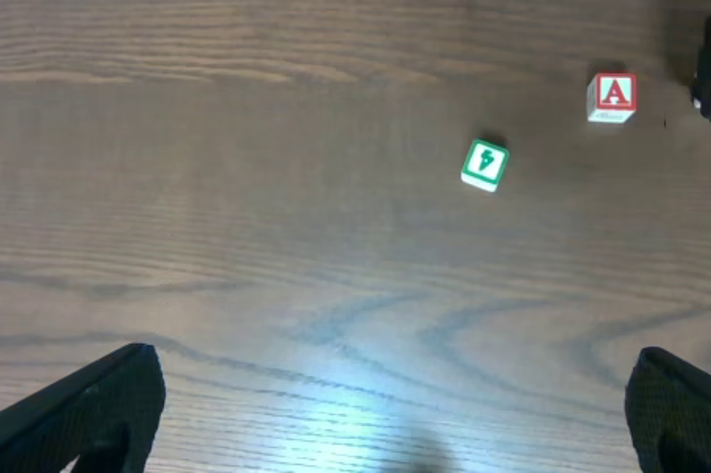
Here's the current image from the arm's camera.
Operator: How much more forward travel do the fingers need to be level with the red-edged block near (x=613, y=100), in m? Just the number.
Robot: 0.307
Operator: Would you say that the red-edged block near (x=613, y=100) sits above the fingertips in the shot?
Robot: yes
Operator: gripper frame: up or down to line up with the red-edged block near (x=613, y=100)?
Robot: down
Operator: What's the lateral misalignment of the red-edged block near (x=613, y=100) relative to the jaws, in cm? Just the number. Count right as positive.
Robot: +17.1
